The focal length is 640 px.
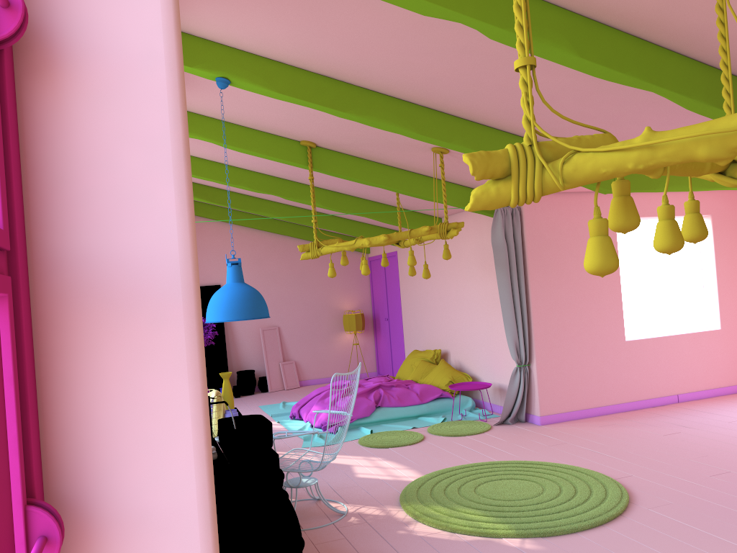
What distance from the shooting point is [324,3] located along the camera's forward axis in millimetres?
4321

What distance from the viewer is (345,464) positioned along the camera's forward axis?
6.92m

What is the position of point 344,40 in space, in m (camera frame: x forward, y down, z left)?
(4.79, -1.83, 0.18)

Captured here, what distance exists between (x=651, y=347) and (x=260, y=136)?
583cm

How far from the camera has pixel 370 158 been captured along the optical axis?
7694 millimetres

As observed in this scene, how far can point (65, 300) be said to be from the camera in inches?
30.8

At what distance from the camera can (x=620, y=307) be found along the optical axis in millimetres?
8496

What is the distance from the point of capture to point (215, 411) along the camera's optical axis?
4.93m

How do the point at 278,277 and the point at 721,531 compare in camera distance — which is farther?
the point at 278,277

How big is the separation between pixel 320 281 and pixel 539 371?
248 inches

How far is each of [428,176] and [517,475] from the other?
3.82 meters

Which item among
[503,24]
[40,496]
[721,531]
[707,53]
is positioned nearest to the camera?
[40,496]

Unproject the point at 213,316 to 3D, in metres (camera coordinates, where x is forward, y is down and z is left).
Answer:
(5.05, 0.26, 1.23)

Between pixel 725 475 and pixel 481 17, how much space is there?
176 inches

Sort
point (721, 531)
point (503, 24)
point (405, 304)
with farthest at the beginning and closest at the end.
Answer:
point (405, 304), point (721, 531), point (503, 24)

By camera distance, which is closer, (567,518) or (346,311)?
(567,518)

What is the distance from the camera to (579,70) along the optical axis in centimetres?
406

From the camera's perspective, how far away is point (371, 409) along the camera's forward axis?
8793 millimetres

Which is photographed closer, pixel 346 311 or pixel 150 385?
pixel 150 385

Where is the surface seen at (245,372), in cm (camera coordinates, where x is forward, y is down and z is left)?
(1240, 172, 238)

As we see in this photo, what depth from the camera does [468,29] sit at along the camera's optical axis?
433 cm

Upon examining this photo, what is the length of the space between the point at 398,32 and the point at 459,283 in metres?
5.72

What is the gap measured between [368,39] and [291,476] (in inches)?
170
